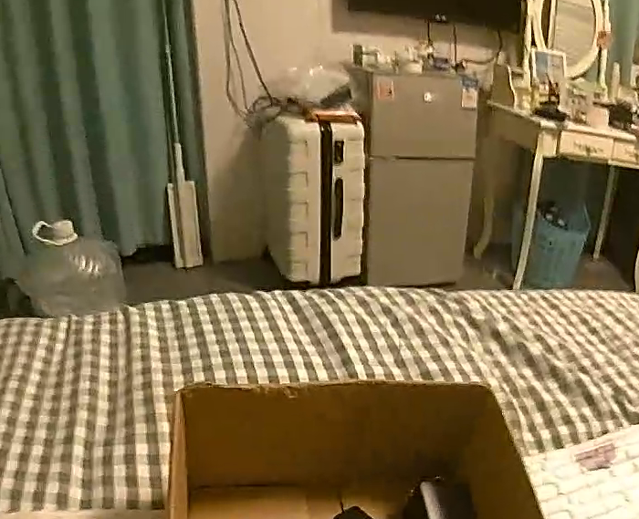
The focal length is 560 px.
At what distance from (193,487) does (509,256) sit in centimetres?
220.3

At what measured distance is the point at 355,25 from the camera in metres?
2.06

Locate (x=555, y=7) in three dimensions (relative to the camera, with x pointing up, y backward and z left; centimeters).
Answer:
(111.3, -207.5, -101.1)

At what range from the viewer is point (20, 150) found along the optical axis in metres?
2.00

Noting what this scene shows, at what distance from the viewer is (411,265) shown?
6.933ft

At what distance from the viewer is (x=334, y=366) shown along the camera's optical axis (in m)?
0.52

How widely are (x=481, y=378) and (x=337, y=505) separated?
211 mm

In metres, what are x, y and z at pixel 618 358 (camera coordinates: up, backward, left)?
(-0.090, -0.574, -0.345)

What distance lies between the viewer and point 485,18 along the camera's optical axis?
6.853ft

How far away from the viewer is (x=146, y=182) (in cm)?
221.2

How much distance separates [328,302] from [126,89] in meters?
1.77

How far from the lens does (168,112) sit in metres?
2.13

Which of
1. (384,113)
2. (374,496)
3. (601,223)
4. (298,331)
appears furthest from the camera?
(601,223)

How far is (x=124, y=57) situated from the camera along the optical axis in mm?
1999

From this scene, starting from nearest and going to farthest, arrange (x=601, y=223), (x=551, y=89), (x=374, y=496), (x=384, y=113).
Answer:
(x=374, y=496) < (x=384, y=113) < (x=551, y=89) < (x=601, y=223)

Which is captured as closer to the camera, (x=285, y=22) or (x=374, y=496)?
(x=374, y=496)

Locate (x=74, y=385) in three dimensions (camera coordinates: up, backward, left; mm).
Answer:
(-110, -472, 224)

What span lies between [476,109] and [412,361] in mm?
1619

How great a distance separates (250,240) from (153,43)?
91.4cm

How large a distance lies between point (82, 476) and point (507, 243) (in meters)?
2.27

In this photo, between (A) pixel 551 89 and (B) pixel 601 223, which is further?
(B) pixel 601 223

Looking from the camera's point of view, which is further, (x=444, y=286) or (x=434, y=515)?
(x=444, y=286)

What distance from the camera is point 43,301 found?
1.51m
